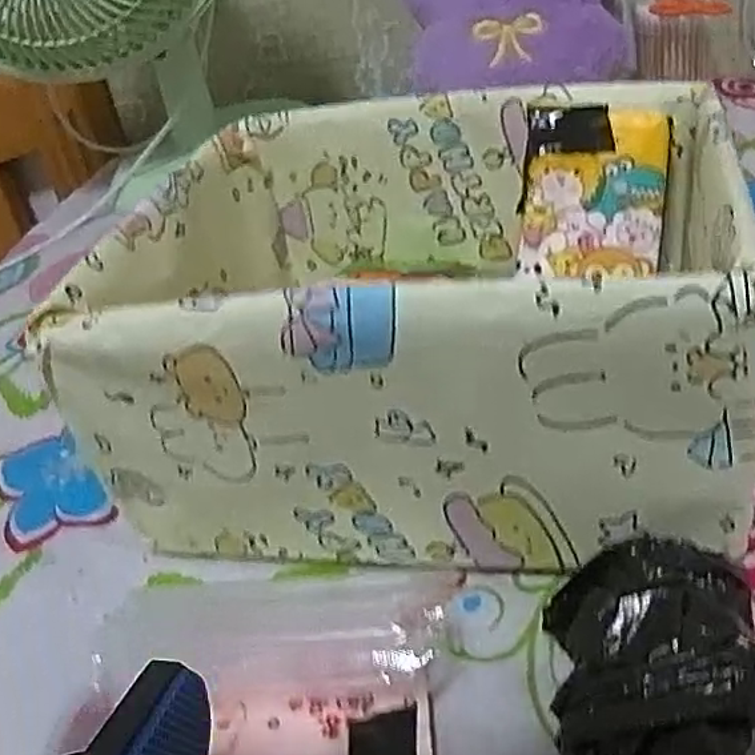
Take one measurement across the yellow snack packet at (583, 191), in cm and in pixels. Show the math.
Real span ≈ 5.0 cm
Endpoints: (522, 186), (666, 198)
Apparent span = √((666 − 522)² + (198 − 186)²) = 144 px
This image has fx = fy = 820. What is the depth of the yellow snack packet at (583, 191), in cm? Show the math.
Distance = focal length × real span / apparent span = 820 × 5.0 / 144 = 28.5 cm
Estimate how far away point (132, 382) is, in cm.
20.1
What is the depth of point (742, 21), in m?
0.539
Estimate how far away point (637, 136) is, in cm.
26.1
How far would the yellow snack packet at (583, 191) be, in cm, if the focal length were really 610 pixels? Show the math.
Distance = focal length × real span / apparent span = 610 × 5.0 / 144 = 21.2 cm
